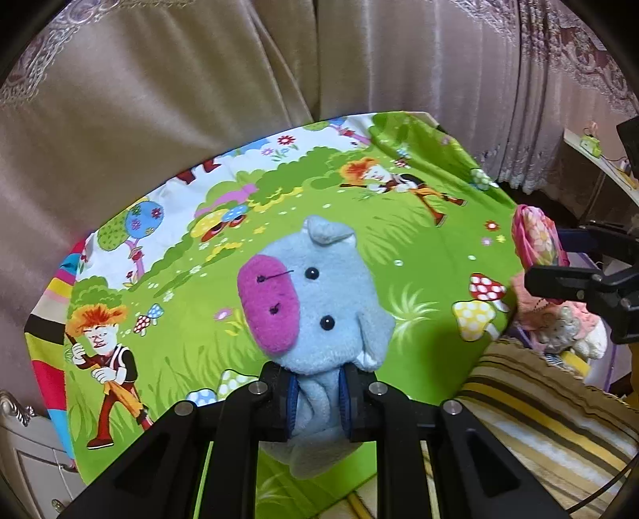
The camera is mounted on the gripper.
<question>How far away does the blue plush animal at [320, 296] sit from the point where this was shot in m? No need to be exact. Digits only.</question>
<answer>0.09</answer>
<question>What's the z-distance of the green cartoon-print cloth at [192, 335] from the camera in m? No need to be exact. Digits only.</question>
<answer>0.29</answer>
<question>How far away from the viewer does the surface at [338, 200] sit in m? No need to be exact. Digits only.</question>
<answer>0.43</answer>
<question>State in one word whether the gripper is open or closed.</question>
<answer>Closed</answer>
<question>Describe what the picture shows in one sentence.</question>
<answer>A black gripper holds a light blue plush animal with a pink snout in front of a bright green cartoon-print cloth, with beige curtains behind and striped fabric at the lower right.</answer>
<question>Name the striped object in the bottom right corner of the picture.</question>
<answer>A striped cushion or fabric</answer>
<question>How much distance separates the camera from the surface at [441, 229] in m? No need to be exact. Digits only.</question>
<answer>0.35</answer>
